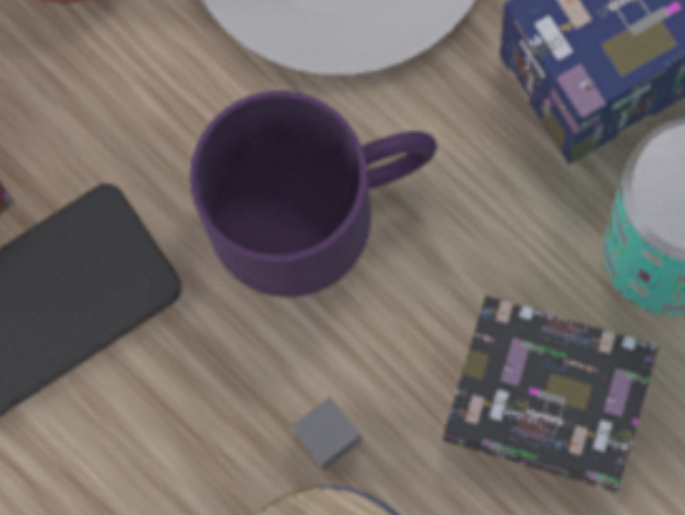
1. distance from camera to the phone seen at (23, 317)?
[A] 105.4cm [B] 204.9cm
A
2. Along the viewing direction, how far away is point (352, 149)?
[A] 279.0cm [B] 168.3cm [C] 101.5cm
C
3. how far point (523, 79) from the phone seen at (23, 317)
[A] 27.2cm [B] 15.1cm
A
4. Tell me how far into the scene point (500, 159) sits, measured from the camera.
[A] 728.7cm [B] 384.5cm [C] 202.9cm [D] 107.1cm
D
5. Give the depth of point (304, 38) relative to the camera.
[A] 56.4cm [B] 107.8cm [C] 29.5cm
B
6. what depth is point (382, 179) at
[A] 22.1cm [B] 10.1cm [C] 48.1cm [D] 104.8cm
D
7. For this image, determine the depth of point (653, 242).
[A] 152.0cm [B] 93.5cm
B
